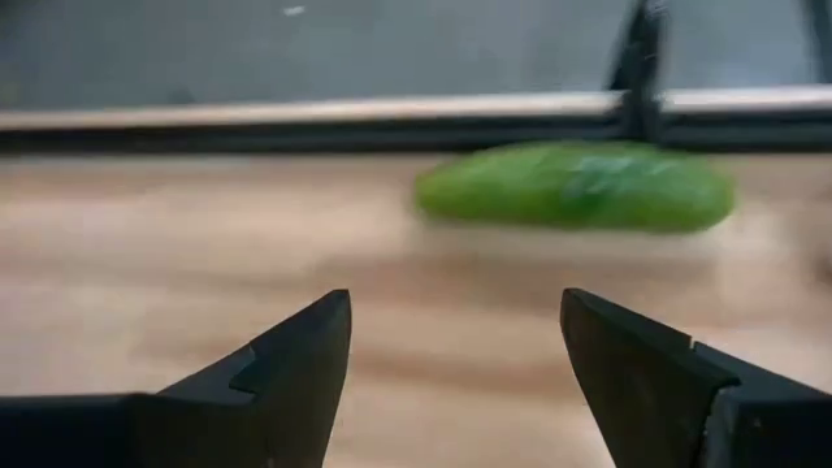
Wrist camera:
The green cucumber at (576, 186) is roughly 0.044 m across.
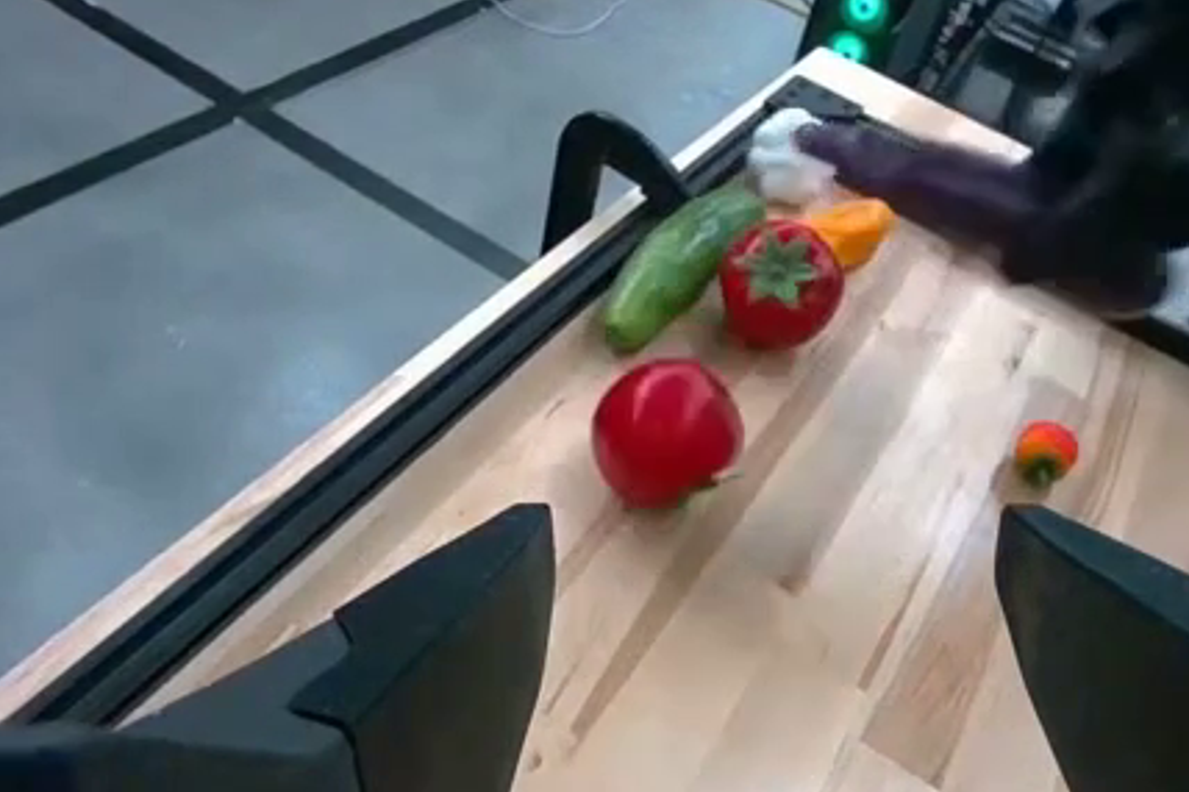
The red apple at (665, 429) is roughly 0.068 m across.
